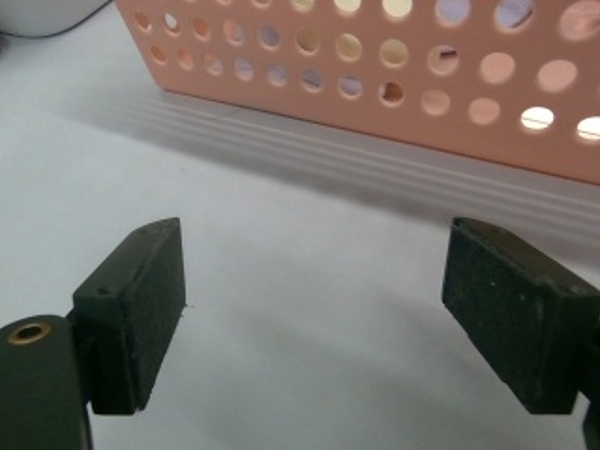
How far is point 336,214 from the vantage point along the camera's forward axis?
14.0 cm

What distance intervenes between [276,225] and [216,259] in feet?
0.077

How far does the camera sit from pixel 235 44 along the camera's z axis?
0.151 metres

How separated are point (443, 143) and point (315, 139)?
4.8 centimetres

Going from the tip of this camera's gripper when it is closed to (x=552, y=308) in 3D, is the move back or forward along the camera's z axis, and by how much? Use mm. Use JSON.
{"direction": "back", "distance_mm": 47}

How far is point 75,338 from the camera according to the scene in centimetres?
6.4

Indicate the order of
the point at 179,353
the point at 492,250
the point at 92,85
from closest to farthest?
the point at 492,250 < the point at 179,353 < the point at 92,85

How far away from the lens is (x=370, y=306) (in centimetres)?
11.9

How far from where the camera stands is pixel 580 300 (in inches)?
2.56

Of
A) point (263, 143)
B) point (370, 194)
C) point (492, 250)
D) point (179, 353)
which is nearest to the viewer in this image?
point (492, 250)

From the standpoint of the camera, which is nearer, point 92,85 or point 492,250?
point 492,250

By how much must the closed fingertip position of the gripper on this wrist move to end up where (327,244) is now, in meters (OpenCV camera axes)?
(0.005, 0.000, 0.021)

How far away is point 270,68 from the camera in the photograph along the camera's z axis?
0.155m

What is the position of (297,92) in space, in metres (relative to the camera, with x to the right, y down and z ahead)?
(-0.001, -0.051, 0.157)

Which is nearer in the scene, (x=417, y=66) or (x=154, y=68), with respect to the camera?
(x=417, y=66)

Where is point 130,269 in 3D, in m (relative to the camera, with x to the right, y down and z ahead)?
(-0.031, 0.008, 0.072)

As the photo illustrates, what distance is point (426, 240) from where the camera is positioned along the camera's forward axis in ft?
0.427

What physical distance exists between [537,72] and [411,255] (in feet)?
0.201

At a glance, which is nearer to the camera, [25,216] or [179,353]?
[179,353]

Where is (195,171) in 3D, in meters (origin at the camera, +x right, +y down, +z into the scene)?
(-0.042, -0.021, 0.162)

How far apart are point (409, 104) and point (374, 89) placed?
0.043ft

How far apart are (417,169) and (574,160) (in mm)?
47

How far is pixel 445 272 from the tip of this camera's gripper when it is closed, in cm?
3.6

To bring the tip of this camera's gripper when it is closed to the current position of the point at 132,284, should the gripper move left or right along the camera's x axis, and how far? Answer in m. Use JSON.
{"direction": "left", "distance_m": 0.032}

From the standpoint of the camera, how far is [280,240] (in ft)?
0.450

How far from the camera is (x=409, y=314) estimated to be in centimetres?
11.7
